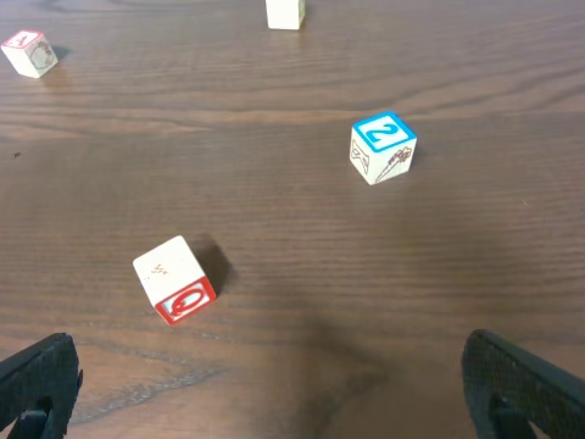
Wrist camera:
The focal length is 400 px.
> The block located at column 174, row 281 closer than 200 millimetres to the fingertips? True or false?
true
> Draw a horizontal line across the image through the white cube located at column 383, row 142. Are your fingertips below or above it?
below
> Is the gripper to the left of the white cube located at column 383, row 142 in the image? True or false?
true
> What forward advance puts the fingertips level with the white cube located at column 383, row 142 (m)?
around 0.164 metres
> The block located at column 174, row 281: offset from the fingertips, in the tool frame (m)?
left by 0.047 metres, down by 0.043 metres and forward by 0.100 metres
